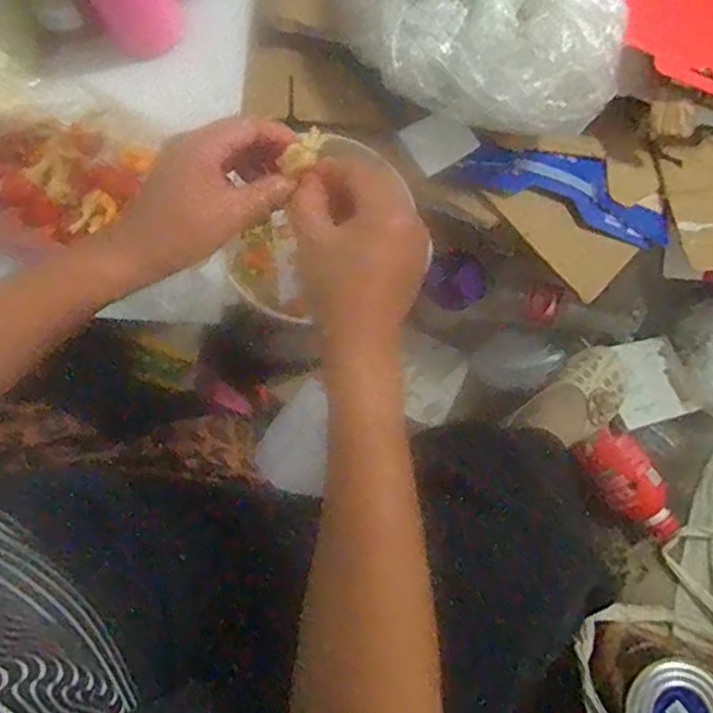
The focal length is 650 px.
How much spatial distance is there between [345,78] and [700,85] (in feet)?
1.33

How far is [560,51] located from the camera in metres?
0.63

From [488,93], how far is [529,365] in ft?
1.56

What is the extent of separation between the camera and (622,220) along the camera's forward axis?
808 mm

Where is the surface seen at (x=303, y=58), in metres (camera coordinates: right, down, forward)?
(-0.062, -0.348, 0.732)

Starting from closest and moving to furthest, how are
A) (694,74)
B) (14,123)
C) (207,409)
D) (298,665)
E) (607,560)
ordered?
(298,665), (14,123), (207,409), (694,74), (607,560)

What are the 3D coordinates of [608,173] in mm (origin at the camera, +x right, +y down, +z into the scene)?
(314, -229, 812)

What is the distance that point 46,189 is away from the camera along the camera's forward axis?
0.50 metres

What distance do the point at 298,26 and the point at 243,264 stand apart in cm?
27.6

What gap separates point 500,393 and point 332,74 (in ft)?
1.74

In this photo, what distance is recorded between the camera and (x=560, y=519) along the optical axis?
0.94 meters

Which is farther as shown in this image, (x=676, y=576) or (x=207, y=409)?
(x=676, y=576)

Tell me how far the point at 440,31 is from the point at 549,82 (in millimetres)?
124

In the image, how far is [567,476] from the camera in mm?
933

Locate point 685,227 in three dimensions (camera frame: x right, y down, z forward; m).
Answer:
(0.404, -0.161, 0.813)

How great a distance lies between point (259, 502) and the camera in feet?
1.85

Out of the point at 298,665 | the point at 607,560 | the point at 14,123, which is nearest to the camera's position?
the point at 298,665

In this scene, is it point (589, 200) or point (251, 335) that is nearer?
point (251, 335)

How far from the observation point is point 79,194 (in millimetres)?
500

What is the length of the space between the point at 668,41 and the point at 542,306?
1.250ft

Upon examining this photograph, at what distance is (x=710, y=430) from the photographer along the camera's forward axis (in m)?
0.98

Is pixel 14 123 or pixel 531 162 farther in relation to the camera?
pixel 531 162

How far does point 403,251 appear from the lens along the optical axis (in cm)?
35.5
